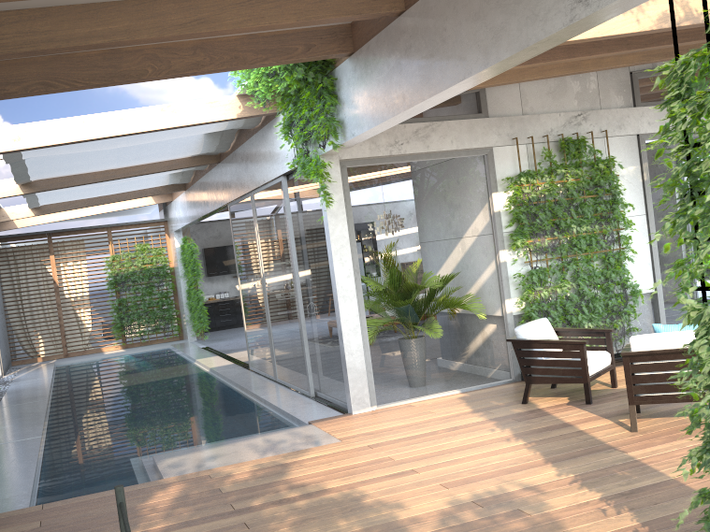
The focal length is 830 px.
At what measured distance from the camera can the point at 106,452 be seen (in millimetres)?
8814

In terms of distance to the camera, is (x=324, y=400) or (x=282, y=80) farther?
(x=324, y=400)

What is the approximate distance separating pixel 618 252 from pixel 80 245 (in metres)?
15.3

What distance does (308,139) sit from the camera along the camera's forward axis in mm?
8515

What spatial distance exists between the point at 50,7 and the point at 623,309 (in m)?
6.92

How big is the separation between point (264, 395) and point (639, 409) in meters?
5.27

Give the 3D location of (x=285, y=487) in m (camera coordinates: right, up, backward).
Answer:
(-0.52, -1.66, -6.20)

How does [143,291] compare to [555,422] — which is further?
[143,291]

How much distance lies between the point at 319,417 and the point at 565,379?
8.75 feet

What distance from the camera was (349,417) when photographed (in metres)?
8.51

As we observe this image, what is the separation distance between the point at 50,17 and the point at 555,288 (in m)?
6.04

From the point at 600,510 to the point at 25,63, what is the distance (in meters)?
5.22

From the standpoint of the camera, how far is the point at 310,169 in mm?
8330

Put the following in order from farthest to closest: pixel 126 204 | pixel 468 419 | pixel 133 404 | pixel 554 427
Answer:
pixel 126 204 > pixel 133 404 > pixel 468 419 > pixel 554 427

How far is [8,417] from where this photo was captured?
460 inches

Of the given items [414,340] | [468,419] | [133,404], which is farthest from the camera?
[133,404]

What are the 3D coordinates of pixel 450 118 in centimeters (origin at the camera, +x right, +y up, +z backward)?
(105, 162, -909)

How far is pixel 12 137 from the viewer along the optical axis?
29.0 feet

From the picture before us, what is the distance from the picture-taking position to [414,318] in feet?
29.3

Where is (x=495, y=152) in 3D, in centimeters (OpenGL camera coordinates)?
(157, 127, -928)

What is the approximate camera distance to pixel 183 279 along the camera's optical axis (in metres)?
20.6

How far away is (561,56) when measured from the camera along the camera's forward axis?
26.1 feet

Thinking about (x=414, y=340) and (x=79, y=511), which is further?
(x=414, y=340)
